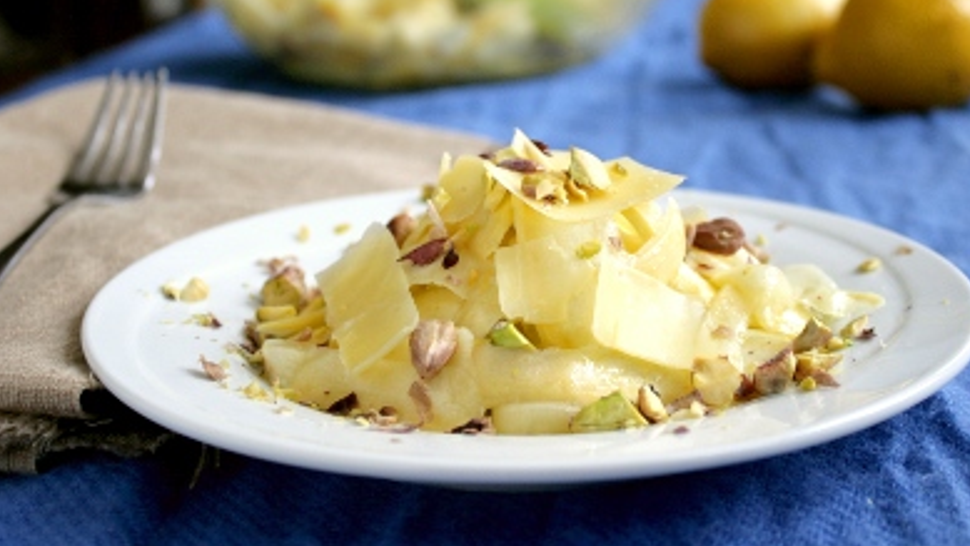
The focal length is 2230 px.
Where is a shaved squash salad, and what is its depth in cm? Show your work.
Pixel: (549, 307)
Endpoints: (260, 312), (878, 297)
Apparent span = sqrt((878 - 260)^2 + (312 - 297)^2) = 618 px
Actual span: about 14.5 cm
Distance from the camera = focal length * actual span / apparent span = 2230 * 14.5 / 618 = 52.3 cm
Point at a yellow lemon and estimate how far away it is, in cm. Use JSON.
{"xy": [923, 33], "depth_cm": 89.1}
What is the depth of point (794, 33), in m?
0.963
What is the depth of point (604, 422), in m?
0.488
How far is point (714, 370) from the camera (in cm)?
50.8
